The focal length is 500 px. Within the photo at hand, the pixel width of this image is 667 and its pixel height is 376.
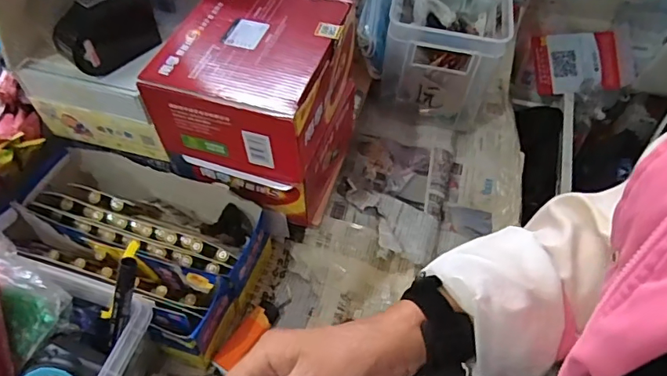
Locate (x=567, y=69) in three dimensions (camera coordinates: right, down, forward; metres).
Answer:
(0.443, -0.224, 0.957)

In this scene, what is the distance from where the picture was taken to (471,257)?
0.348 m

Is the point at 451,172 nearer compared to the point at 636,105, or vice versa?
the point at 451,172

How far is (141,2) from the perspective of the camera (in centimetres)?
46.5

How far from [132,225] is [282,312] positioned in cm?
18.5

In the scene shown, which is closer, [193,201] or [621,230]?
[621,230]

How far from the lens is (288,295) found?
54.6 cm

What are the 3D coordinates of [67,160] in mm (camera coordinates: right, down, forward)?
(-308, -32, 583)

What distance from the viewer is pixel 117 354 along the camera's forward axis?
39.2 centimetres

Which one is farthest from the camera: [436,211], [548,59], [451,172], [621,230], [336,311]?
[548,59]

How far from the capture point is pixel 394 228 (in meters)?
0.609

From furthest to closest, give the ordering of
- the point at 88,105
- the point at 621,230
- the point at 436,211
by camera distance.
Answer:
the point at 436,211, the point at 88,105, the point at 621,230

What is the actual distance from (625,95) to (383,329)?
89.1 cm

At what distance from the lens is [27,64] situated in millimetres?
480

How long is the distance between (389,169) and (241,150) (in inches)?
10.14

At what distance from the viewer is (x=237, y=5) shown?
50.5 cm

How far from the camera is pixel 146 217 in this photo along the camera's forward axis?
547 mm

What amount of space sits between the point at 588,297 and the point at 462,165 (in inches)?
14.42

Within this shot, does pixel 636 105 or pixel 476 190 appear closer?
pixel 476 190

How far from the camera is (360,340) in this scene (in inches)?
12.56

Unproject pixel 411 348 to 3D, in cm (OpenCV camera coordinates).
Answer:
(5.1, 10.5, 32.8)

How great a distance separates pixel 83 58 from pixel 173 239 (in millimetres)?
194

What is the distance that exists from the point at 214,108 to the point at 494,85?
52.9 cm
